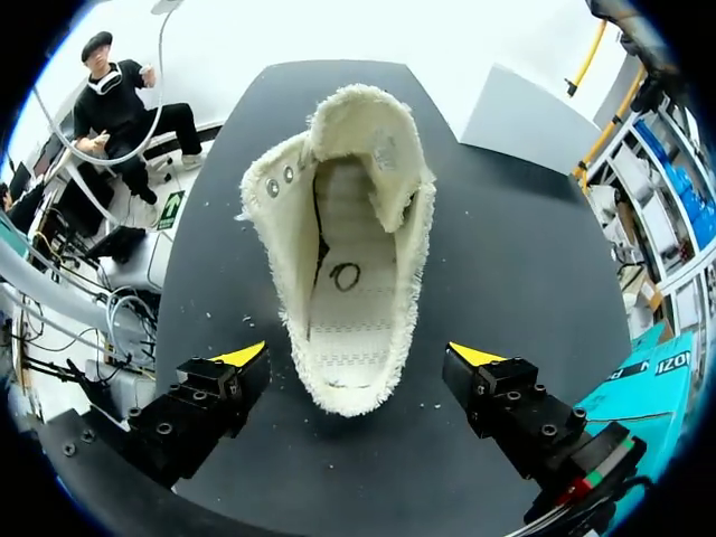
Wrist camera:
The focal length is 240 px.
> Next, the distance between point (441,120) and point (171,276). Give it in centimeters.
42.3 centimetres
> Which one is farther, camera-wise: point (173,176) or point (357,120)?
Point (173,176)
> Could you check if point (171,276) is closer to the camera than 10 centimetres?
No
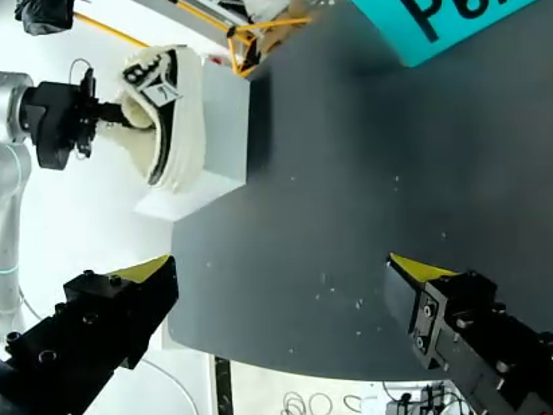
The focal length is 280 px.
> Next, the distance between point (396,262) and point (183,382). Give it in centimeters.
186.2 centimetres
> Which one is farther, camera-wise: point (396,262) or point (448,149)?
Point (448,149)
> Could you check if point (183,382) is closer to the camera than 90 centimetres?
No
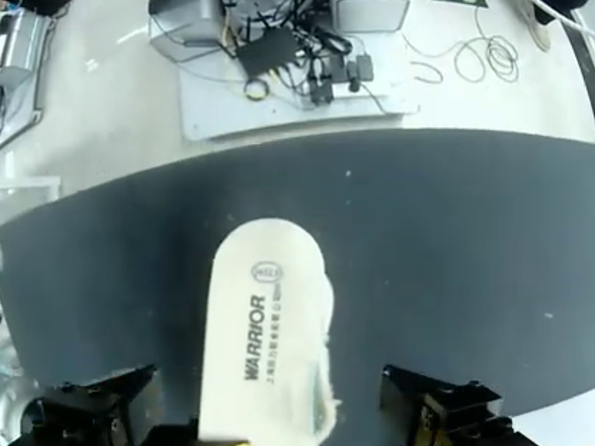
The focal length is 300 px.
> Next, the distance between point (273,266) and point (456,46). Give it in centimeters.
124.9 centimetres
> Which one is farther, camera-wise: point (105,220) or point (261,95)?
Point (261,95)
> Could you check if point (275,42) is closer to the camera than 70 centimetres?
No
